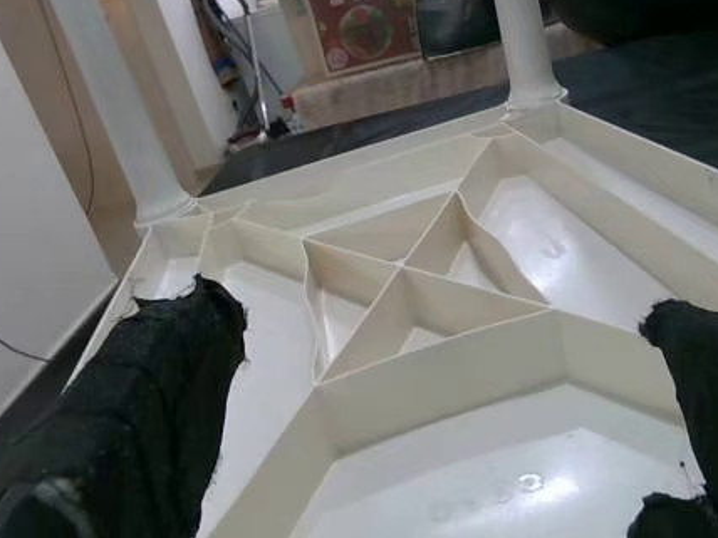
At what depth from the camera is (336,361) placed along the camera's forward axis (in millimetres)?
287

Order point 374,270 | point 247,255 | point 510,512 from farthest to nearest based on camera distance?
point 247,255 > point 374,270 > point 510,512

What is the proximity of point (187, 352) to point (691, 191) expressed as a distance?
1.162 ft

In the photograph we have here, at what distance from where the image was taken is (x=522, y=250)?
38.9 cm

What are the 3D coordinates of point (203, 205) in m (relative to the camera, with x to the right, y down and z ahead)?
(-0.129, -0.054, 0.580)

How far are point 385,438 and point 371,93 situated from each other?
91.9 centimetres

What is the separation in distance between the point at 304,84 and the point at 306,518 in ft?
3.323

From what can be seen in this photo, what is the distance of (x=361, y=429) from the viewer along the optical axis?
27.4 cm

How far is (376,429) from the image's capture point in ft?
0.900

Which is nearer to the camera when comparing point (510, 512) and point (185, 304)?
point (185, 304)

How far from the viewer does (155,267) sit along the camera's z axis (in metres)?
0.514

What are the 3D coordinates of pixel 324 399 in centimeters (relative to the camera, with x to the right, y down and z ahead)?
(-1.3, 5.0, 27.2)

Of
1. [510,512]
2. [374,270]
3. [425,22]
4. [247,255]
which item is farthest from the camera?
[425,22]

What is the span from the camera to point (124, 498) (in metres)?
0.071

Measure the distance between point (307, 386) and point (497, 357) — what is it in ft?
0.330

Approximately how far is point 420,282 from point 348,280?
0.221 feet

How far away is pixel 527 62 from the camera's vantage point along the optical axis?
551 mm

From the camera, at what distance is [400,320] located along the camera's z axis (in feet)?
1.113

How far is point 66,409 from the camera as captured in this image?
7.1 centimetres

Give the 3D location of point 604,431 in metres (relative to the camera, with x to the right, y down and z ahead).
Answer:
(0.088, 0.058, 0.246)

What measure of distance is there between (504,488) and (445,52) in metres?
0.942

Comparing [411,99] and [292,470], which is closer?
[292,470]
